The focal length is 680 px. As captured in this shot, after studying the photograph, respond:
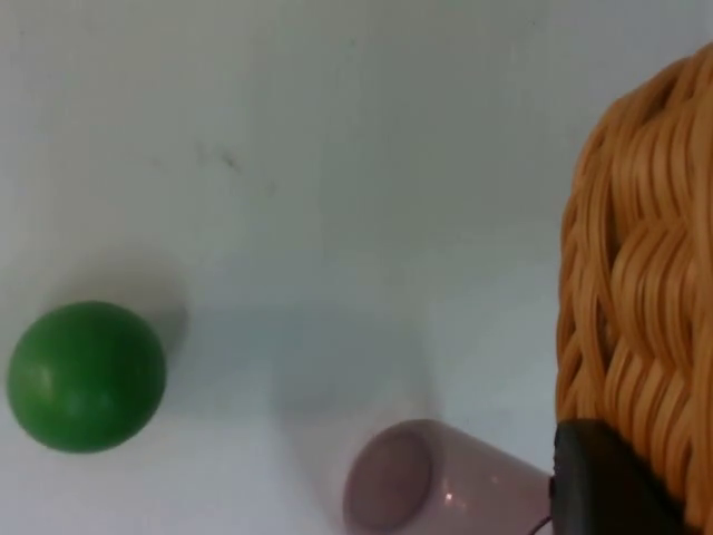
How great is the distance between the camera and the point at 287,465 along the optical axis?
261 mm

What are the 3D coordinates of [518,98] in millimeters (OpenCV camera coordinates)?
(68, -78, 295)

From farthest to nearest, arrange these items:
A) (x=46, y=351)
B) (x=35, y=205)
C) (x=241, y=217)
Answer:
(x=241, y=217)
(x=35, y=205)
(x=46, y=351)

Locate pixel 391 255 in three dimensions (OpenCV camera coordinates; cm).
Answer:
(1.2, -1.0, 27.3)

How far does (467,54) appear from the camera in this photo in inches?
10.98

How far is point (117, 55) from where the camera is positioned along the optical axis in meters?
0.21

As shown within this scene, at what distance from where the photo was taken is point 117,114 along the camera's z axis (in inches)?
8.51

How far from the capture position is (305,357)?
25.9 cm

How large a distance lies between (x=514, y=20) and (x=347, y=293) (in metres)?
0.14

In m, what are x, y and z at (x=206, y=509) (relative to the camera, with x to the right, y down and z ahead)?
(-0.055, 0.083, 0.247)

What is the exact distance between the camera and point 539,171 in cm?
30.6

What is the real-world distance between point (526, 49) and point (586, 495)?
8.87 inches

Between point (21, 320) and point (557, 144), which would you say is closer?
point (21, 320)

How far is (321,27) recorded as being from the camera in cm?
24.6

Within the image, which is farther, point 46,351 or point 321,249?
point 321,249

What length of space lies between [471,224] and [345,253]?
0.06 meters

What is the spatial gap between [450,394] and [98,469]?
144mm

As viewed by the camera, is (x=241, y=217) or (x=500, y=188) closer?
(x=241, y=217)

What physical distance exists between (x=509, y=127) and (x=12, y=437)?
8.71 inches

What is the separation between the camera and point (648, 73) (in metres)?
0.33

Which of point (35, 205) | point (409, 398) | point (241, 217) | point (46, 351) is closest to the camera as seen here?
point (46, 351)

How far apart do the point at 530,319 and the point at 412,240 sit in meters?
0.08

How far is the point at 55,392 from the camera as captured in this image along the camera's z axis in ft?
0.60
